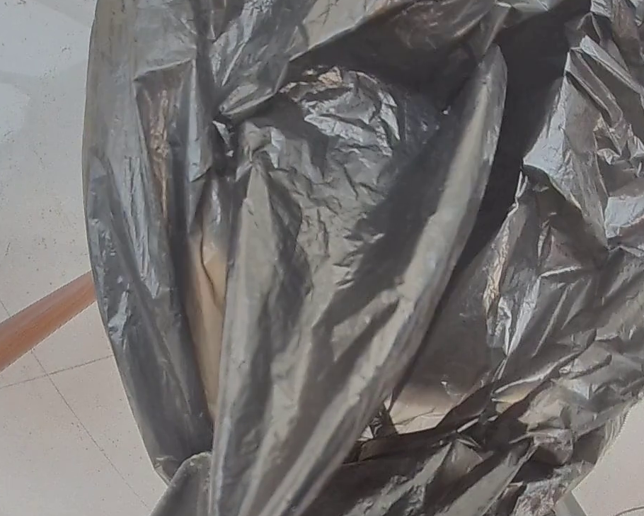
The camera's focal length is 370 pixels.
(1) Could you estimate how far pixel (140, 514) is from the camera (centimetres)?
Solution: ~50.4 cm
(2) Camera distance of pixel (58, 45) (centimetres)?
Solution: ~27.0 cm
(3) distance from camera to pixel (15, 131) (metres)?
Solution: ~0.292 m
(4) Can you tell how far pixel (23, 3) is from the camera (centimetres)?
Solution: ~24.4 cm
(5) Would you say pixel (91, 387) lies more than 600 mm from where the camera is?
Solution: no
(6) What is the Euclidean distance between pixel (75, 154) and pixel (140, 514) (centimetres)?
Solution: ~60.3 cm
